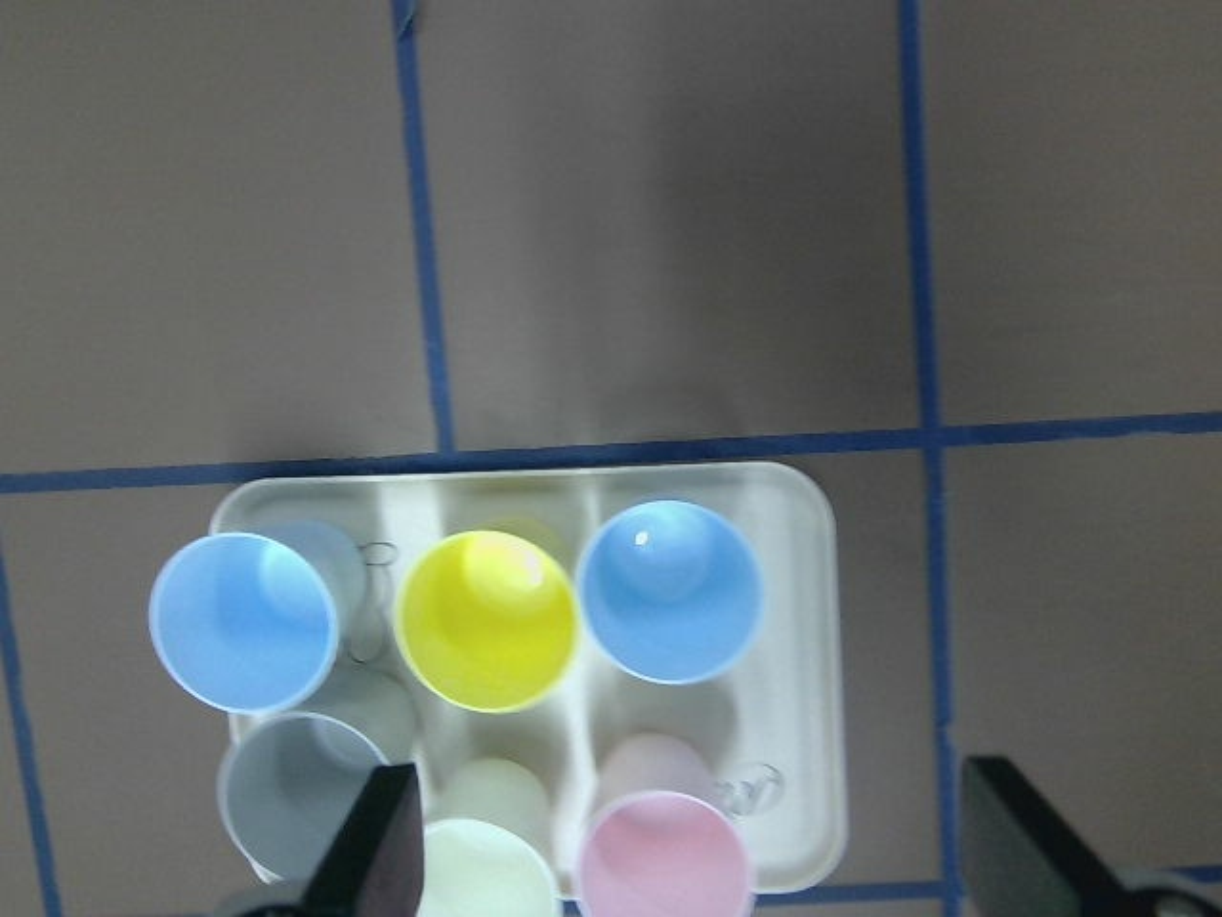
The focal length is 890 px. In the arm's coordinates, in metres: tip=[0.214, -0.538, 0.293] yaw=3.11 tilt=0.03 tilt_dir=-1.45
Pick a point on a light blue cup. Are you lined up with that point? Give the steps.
Light blue cup: at (669, 574)
Spot straight below the gripper: (649, 536)
Error right in the image: about 0.010 m
Error up in the image: about -0.019 m
Image right, in the arm's axes = (cos(yaw), sin(yaw)) = (cos(3.11), sin(3.11)) = (-1.000, 0.032)
Image up, in the arm's axes = (-sin(yaw), cos(yaw)) = (-0.032, -1.000)
Move = error right * image right + error up * image up = 0.010 * (-1.000, 0.032) + (-0.019) * (-0.032, -1.000) = (-0.009, 0.019) m
Goal = tip + move = (0.214, -0.538) + (-0.009, 0.019) = (0.205, -0.519) m
Length of the move = sqrt((-0.009)^2 + 0.019^2) = 0.021 m
Lined up (within 0.02 m)? 0.021 >= 0.02, so no
